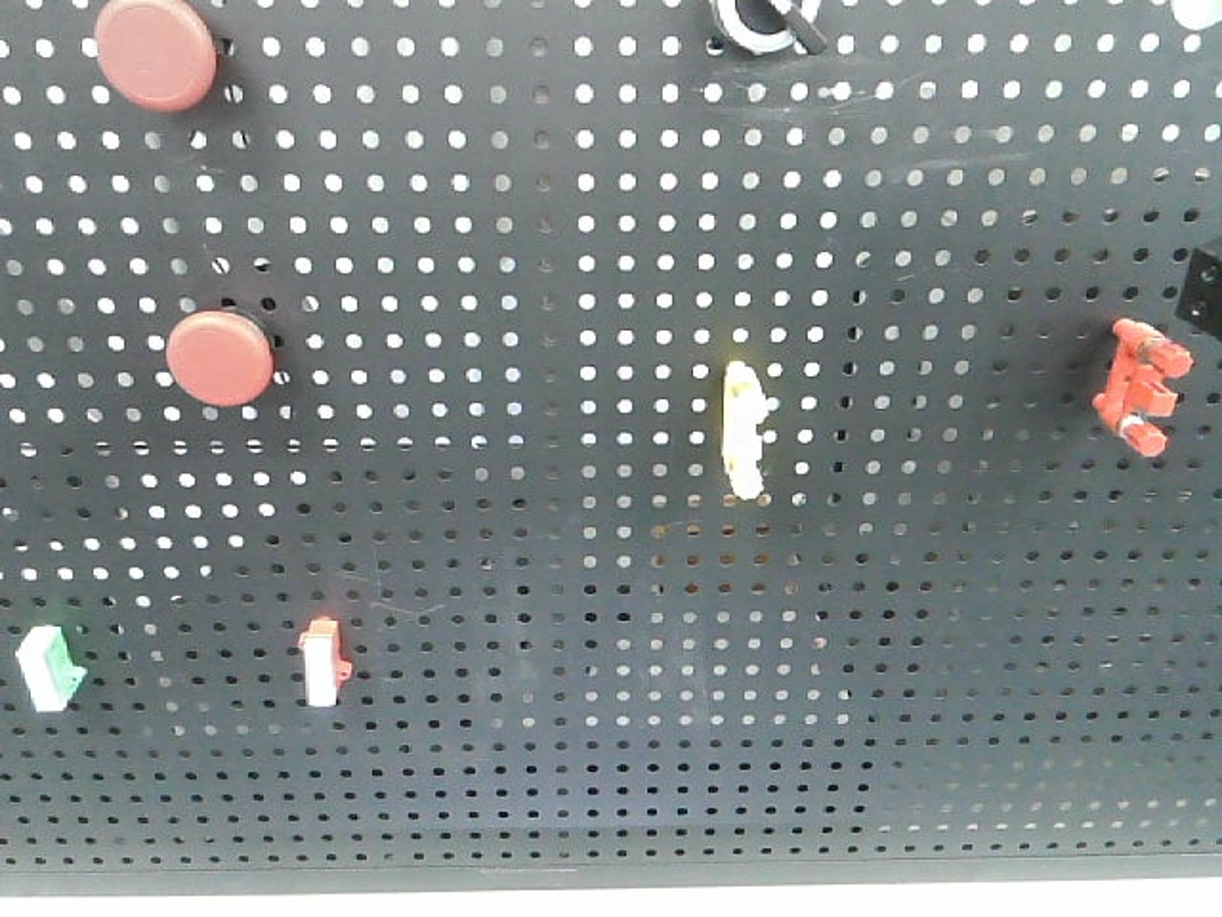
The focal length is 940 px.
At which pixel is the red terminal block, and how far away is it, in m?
(1137, 392), 0.373 m
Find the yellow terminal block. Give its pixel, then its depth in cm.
(741, 446), 36.7 cm
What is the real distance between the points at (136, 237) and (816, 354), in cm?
27.4
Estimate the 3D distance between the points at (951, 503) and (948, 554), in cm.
2.7
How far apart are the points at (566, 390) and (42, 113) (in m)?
0.218
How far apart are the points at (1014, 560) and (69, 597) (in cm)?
44.0
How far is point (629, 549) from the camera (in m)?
0.434
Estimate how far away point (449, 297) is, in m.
0.376
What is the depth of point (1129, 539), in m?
0.437
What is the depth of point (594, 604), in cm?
44.7
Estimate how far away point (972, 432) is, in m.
0.413
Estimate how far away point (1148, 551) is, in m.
0.440
